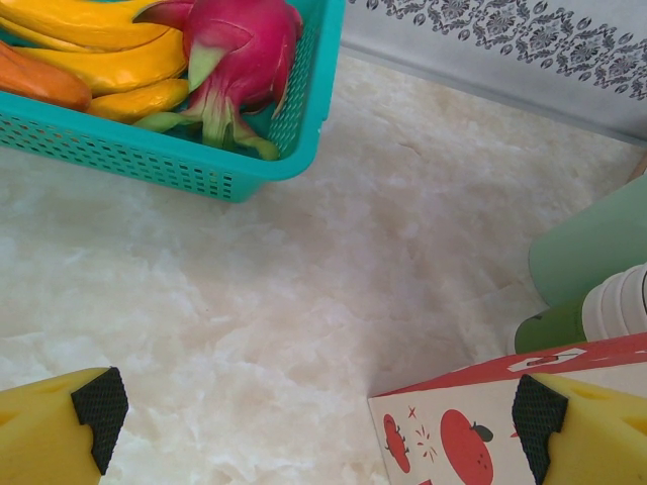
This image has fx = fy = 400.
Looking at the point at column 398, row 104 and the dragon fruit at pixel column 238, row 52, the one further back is the point at column 398, row 104.
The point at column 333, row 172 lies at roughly 393 millimetres from the camera.
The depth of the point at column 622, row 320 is 249 millimetres.
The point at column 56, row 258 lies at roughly 293 millimetres from the camera.
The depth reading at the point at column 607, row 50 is 480 millimetres.
